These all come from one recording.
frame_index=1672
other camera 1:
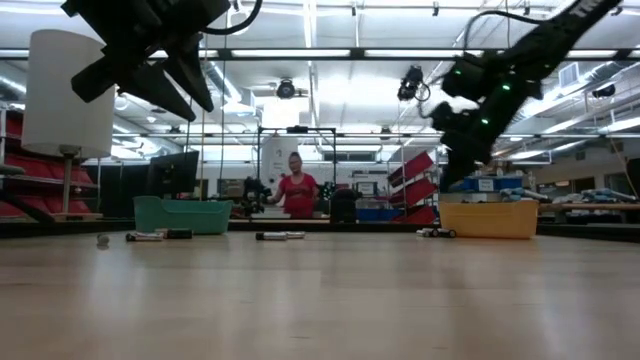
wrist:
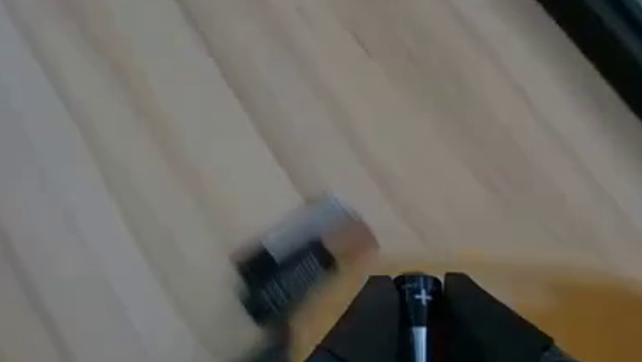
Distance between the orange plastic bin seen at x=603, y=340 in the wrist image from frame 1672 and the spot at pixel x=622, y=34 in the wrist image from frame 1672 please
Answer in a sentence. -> The actual distance between the orange plastic bin seen at x=603, y=340 in the wrist image from frame 1672 and the spot at pixel x=622, y=34 in the wrist image from frame 1672 is close to 13.1 centimeters.
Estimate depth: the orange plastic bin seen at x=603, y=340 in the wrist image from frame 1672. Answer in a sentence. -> Measured from the camera, the orange plastic bin seen at x=603, y=340 in the wrist image from frame 1672 is 14.2 centimeters away.
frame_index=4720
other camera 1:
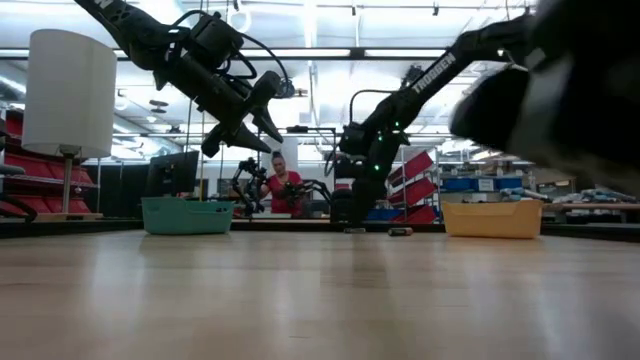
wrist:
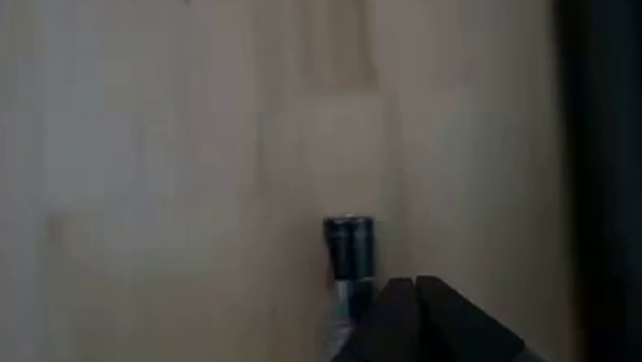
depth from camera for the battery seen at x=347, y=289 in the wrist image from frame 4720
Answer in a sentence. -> The distance from the camera to the battery seen at x=347, y=289 in the wrist image from frame 4720 is 11.2 centimeters.
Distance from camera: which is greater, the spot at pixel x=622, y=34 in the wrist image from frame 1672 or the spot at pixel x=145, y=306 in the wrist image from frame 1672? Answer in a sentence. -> Between the spot at pixel x=622, y=34 in the wrist image from frame 1672 and the spot at pixel x=145, y=306 in the wrist image from frame 1672, the more distant from the lens is the spot at pixel x=622, y=34 in the wrist image from frame 1672.
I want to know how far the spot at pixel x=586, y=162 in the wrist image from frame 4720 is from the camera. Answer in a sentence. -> The depth of the spot at pixel x=586, y=162 in the wrist image from frame 4720 is 10.9 centimeters.
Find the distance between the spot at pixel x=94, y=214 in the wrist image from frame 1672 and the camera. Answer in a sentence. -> The spot at pixel x=94, y=214 in the wrist image from frame 1672 has a depth from the camera of 19.5 centimeters.
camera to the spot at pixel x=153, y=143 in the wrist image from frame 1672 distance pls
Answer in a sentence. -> Seen from the camera, the spot at pixel x=153, y=143 in the wrist image from frame 1672 lies at a depth of 20.5 centimeters.
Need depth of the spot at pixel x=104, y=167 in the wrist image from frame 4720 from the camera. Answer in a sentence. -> The distance between the camera and the spot at pixel x=104, y=167 in the wrist image from frame 4720 comes out to 11.7 centimeters.
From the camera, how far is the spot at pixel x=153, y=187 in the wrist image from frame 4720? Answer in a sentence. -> From where the picture was taken, the spot at pixel x=153, y=187 in the wrist image from frame 4720 is about 11.6 centimeters away.
